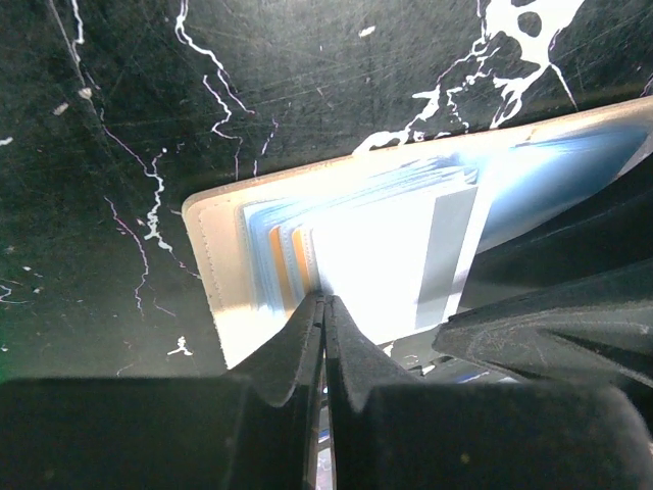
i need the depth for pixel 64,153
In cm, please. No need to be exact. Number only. 9
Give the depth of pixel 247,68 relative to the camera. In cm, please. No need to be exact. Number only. 9
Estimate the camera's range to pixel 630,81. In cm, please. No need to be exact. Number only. 14
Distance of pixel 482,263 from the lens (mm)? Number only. 168
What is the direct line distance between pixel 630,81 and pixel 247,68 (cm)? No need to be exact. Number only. 12
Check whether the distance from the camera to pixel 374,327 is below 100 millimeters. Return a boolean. false
